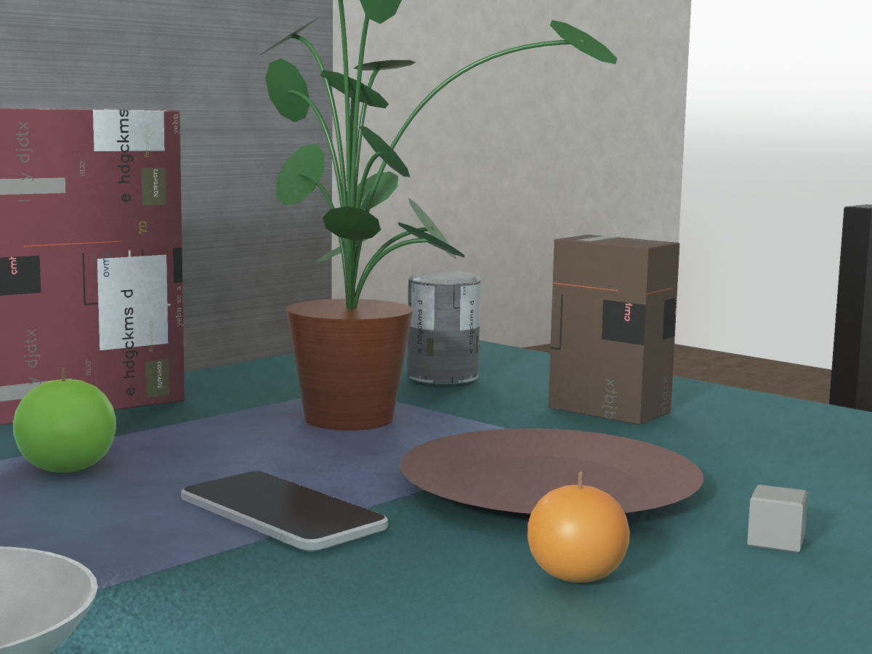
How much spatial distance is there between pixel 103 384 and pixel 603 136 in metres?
4.990

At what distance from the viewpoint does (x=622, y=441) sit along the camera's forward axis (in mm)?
1024

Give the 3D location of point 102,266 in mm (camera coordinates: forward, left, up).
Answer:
(1122, 298, 54)

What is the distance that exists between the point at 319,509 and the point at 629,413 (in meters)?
0.383

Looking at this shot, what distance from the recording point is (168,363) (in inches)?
46.22

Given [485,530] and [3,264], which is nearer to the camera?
[485,530]

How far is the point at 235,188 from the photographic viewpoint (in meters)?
1.568

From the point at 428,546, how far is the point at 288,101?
48.4cm

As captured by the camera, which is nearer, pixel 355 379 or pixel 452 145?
pixel 355 379

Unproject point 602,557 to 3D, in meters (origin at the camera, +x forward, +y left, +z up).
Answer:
(0.731, -0.097, -0.134)

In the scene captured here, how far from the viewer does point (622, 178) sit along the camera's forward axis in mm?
6039

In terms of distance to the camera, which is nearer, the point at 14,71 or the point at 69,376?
the point at 69,376

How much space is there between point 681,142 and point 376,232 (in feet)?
17.770

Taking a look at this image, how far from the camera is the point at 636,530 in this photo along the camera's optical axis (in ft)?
2.787

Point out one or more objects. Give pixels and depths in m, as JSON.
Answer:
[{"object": "plate", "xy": [548, 466], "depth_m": 0.980}, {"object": "can", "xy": [443, 328], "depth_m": 1.253}]

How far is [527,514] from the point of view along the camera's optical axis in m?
0.878

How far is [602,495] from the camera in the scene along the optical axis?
74.7 cm

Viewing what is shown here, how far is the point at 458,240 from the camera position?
5441 millimetres
